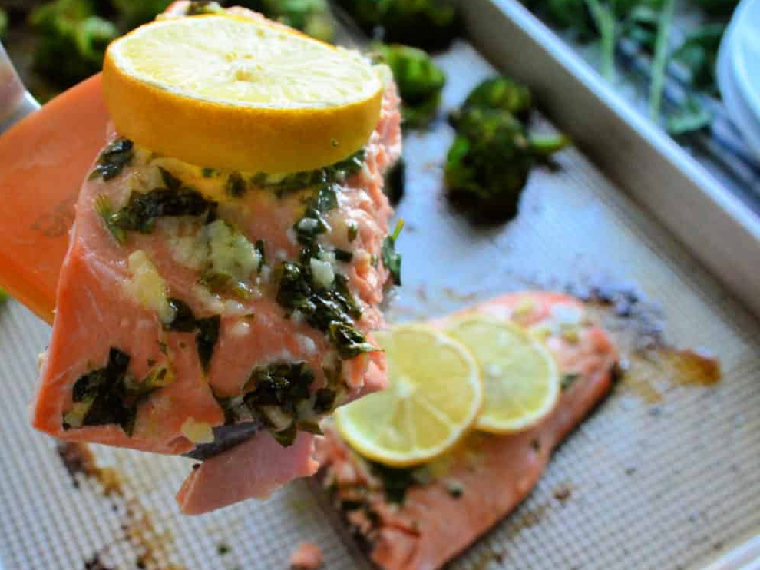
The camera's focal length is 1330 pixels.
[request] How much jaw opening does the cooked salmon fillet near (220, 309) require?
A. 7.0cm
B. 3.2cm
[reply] A
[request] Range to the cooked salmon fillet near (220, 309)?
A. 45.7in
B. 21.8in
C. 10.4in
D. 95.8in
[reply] C
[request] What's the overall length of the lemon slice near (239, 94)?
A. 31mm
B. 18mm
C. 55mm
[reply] C
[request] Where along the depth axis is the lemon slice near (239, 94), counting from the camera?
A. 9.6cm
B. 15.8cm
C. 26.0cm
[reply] C
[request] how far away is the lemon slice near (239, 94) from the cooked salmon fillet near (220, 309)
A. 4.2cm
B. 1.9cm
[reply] A
